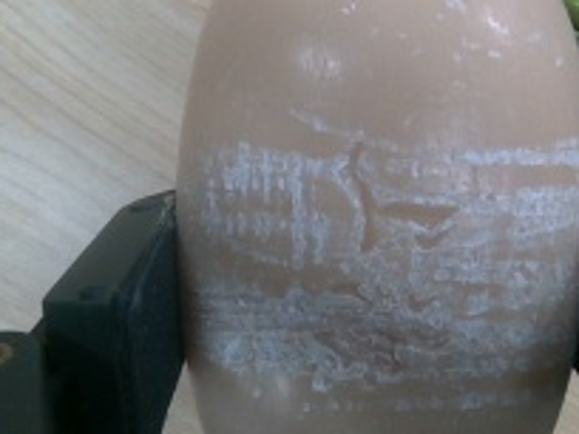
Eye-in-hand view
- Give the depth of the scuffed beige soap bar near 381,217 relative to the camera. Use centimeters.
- 6.9 cm
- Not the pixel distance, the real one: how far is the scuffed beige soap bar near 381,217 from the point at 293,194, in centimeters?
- 1.0 cm
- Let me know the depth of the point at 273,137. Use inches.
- 2.7 in
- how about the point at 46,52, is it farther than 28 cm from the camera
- Nope
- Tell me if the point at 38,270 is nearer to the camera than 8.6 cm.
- Nope
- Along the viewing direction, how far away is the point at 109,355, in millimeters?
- 69 mm
